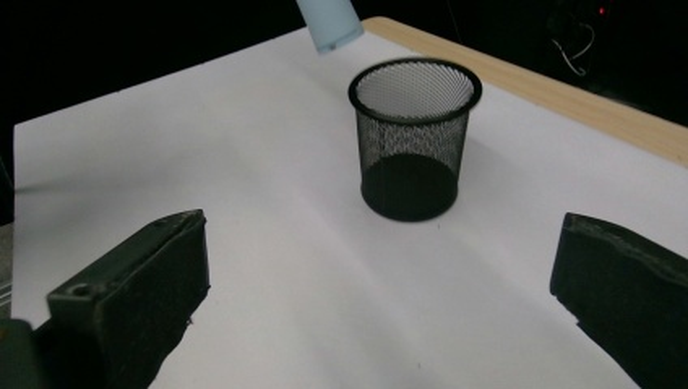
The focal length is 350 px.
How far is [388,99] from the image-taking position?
0.288m

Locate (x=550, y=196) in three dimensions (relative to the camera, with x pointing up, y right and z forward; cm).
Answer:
(-0.2, 17.0, 28.8)

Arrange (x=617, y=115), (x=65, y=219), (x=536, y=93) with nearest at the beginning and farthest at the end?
(x=65, y=219), (x=617, y=115), (x=536, y=93)

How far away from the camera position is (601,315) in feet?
0.238

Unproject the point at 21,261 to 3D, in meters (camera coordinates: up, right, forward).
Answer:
(-0.057, -0.273, 0.297)

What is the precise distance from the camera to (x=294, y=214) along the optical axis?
0.302 meters

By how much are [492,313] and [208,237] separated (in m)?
0.223

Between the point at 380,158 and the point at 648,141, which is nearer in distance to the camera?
the point at 380,158

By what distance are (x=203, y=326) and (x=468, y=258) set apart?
191mm

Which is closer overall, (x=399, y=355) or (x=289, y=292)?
(x=399, y=355)

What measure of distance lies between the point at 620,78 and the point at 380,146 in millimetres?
1591

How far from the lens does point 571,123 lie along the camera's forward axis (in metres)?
0.345

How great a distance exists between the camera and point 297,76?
0.481m

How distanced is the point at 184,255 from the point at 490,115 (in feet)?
1.190

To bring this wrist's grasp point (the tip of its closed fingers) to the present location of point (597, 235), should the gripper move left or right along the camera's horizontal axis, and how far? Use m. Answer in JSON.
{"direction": "right", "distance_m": 0.043}

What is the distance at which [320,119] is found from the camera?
1.311 feet

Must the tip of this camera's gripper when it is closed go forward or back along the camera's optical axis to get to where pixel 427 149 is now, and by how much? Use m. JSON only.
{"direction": "forward", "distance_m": 0.122}

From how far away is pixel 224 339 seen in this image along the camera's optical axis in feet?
0.758

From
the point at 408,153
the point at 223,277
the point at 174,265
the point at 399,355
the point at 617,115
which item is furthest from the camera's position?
the point at 617,115

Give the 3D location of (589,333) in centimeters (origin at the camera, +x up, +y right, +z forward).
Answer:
(-3.0, 5.3, 7.6)

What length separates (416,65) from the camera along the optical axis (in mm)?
274

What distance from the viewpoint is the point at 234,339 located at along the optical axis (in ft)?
0.756

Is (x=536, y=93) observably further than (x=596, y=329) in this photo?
Yes

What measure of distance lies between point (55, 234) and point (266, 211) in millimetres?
194

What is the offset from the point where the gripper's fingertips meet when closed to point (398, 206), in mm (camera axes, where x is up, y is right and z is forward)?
(-3, 34, 163)

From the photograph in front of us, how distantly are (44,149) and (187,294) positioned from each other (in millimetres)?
471

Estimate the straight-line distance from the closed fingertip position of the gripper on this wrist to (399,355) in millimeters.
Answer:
138
